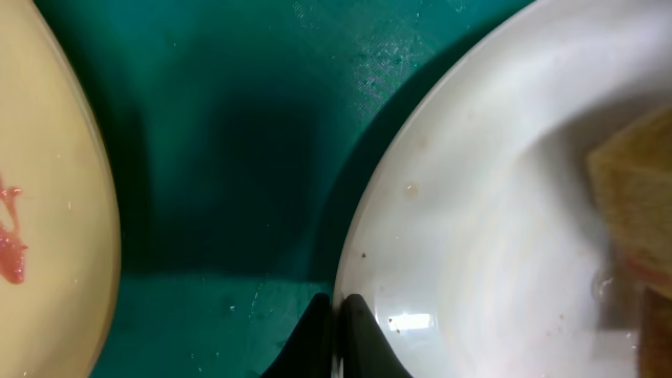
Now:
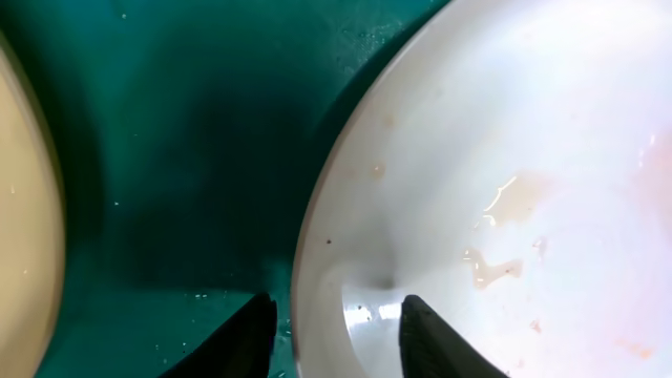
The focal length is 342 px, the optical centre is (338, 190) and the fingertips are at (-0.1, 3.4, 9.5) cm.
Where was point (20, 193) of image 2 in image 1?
[76, 207]
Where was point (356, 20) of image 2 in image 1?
[391, 47]
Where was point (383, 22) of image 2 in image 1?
[417, 50]
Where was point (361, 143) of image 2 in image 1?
[397, 163]
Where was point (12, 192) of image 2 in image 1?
[69, 208]
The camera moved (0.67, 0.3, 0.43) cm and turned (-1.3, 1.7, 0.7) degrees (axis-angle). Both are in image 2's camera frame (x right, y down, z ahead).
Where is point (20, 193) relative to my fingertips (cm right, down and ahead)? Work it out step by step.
Match in image 1: (76, 207)
Lens distortion: small
Without the rotation = (76, 207) rotated by (1.3, -1.7, -0.7) degrees = (60, 203)
Parallax in x = 60 - 20 = 40 px
Pixels from centre = 60 - 338 = -278 px
Depth = (focal length * move right - pixels from centre * move ahead) / parallax = (342 * 0.67 - (-278) * 0.43) / 40 = (229.14 - (-119.54)) / 40 = 348.68 / 40 = 8.7 cm
Right of the camera = (x - centre x) * depth / focal length = (20 - 338) * 8.7 / 342 = -8.1 cm
Down from the camera = (y - centre y) * depth / focal length = (193 - 190) * 8.7 / 342 = 0.1 cm
Offset = (right, down, depth) - fingertips = (-8.1, 0.1, 8.7) - (-0.1, 3.4, 9.5) = (-8.0, -3.3, -0.8) cm
Between the fingers? no
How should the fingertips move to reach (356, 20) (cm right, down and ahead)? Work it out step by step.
Match in image 1: (391, 47)
Lens distortion: small
Without the rotation = (391, 47) rotated by (1.3, -1.7, -0.7) degrees = (379, 38)
Parallax in x = 379 - 356 = 23 px
Pixels from centre = 379 - 338 = 41 px
Depth = (focal length * move right - pixels from centre * move ahead) / parallax = (342 * 0.67 - 41 * 0.43) / 23 = (229.14 - 17.63) / 23 = 211.51 / 23 = 9.2 cm
Right of the camera = (x - centre x) * depth / focal length = (356 - 338) * 9.2 / 342 = 0.5 cm
Down from the camera = (y - centre y) * depth / focal length = (20 - 190) * 9.2 / 342 = -4.6 cm
Offset = (right, down, depth) - fingertips = (0.5, -4.6, 9.2) - (-0.1, 3.4, 9.5) = (0.6, -8.0, -0.3) cm
Between the fingers? no
